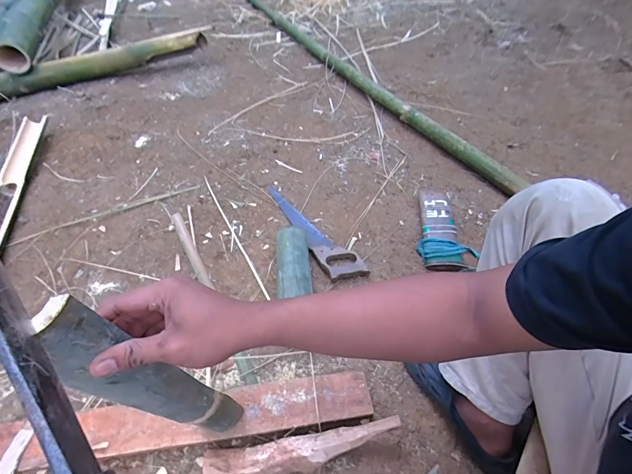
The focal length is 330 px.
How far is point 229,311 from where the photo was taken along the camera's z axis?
0.29 m

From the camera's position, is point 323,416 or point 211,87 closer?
point 323,416

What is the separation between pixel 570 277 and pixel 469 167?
0.90 metres

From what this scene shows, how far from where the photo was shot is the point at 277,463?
1.881 ft

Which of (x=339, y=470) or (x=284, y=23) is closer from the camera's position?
(x=339, y=470)

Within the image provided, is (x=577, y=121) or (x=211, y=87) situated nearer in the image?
(x=577, y=121)

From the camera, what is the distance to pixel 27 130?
1250mm

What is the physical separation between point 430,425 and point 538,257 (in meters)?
0.49

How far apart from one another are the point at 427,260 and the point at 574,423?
486 mm

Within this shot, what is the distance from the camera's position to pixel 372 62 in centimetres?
165.2

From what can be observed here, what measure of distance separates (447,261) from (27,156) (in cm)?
141.5

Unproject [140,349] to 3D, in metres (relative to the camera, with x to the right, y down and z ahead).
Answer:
(-0.144, 0.093, 0.274)

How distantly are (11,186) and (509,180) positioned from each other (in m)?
1.54

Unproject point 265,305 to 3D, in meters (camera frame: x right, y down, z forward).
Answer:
(-0.046, 0.063, 0.304)

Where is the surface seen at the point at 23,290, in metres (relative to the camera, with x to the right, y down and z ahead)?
(-0.779, 0.142, 0.887)

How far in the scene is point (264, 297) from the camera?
2.680ft

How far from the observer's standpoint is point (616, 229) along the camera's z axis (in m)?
0.24

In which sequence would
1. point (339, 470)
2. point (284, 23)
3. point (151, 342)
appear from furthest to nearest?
point (284, 23) → point (339, 470) → point (151, 342)

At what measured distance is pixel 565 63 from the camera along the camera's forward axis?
1.49 metres

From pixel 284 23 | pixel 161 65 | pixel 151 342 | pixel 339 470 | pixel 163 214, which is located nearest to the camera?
pixel 151 342

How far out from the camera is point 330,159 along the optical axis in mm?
1157

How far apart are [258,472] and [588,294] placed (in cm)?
57.3

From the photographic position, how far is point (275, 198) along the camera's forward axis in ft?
3.39
